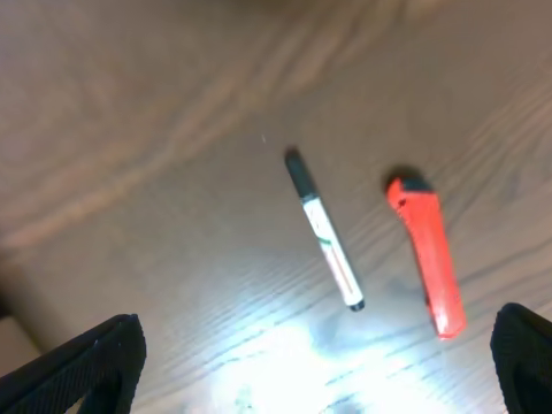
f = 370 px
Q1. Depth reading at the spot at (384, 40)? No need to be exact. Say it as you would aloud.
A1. thirty centimetres

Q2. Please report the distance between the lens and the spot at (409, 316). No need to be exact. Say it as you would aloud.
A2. thirty-two centimetres

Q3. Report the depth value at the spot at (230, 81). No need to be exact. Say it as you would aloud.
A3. thirty-one centimetres

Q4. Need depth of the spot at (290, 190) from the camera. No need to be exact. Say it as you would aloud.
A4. thirty-two centimetres

